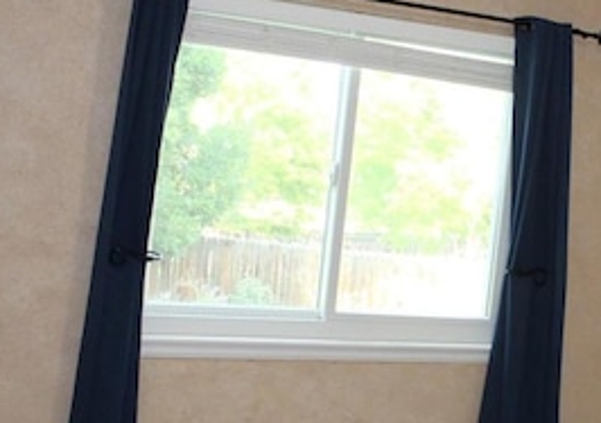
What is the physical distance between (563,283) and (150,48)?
5.95 ft

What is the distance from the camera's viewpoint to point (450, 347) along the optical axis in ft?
14.5

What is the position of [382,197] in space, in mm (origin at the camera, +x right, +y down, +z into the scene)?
(318, -52, 4390)

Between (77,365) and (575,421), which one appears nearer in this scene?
(77,365)

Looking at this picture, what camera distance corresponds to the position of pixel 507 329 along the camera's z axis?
172 inches

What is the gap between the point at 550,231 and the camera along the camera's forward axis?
4423mm

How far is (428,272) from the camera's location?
4.49 metres

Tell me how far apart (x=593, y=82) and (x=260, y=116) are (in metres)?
1.38

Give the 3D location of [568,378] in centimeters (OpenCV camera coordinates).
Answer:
(111, 69, 461)

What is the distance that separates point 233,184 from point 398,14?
0.87m

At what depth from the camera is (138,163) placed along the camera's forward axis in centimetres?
387

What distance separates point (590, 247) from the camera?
462 centimetres

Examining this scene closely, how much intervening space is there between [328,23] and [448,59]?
20.3 inches

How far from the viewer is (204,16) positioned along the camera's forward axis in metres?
4.05

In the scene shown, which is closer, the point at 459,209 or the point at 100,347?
the point at 100,347

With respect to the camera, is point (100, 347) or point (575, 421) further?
point (575, 421)

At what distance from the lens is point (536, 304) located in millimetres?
4423

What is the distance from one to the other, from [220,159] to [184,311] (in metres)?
0.56

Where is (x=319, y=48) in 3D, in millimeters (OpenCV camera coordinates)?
(74, -584, 4178)

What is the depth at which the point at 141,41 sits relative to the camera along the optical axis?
384 cm

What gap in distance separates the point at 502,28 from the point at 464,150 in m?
0.50
